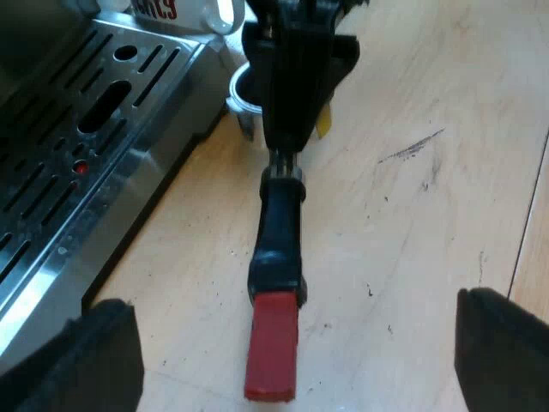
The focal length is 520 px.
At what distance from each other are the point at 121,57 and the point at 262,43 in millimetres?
211

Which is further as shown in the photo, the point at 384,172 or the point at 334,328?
the point at 384,172

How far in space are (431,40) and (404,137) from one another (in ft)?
0.41

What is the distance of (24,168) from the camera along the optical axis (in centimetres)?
35.5

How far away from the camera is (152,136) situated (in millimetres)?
369

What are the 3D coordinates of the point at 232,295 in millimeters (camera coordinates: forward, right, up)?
(352, -33, -52)

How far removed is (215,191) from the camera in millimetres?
404

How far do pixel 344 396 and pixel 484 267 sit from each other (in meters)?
0.13

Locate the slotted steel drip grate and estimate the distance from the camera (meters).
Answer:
(51,197), 0.339 meters

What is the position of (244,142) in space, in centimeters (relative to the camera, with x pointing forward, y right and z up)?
(43.0, -3.1, 6.3)

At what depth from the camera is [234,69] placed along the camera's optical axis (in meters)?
0.43

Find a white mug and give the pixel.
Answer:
(214, 13)

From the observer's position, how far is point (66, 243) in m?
0.32

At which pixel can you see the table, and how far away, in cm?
[412, 215], 37.8 cm

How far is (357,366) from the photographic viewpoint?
31.9 centimetres

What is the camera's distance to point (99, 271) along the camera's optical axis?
341 mm

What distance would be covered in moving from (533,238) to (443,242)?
0.06 m

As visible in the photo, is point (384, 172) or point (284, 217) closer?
point (284, 217)

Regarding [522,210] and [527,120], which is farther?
[527,120]

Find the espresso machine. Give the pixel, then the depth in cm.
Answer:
(103, 154), 35.7 cm

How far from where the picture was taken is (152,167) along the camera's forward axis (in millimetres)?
369
